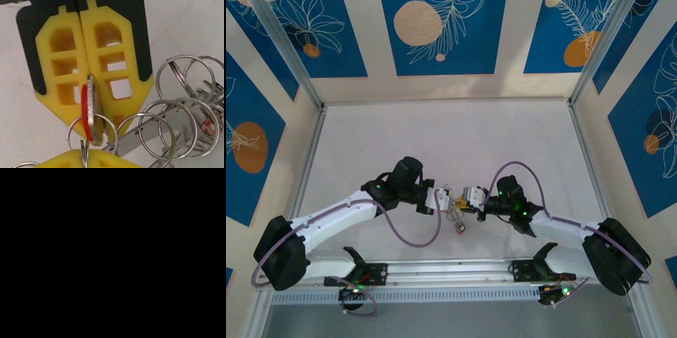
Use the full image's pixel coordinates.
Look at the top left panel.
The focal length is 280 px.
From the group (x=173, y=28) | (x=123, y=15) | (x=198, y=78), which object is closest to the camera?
(x=123, y=15)

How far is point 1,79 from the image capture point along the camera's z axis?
32.6 cm

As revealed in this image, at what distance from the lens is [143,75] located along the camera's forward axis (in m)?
0.117

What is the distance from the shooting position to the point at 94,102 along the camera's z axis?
0.107m

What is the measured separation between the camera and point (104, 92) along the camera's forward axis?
0.392 ft

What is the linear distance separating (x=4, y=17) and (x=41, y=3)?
28.1 centimetres

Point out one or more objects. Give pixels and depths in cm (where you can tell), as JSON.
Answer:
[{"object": "key", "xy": [87, 99], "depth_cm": 10.6}, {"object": "keyring", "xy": [172, 118]}]

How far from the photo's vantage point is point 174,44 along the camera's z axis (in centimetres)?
26.6

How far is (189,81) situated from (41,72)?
16.6cm

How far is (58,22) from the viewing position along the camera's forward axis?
0.365 feet

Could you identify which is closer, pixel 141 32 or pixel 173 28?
pixel 141 32

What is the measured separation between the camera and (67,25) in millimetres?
111

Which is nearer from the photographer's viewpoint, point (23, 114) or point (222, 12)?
point (222, 12)

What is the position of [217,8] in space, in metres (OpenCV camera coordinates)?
(0.097, -0.070, 0.264)

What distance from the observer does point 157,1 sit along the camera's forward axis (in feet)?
0.940

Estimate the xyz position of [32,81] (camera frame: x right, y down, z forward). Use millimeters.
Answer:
(-35, -1, 119)

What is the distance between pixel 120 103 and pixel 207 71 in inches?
5.96
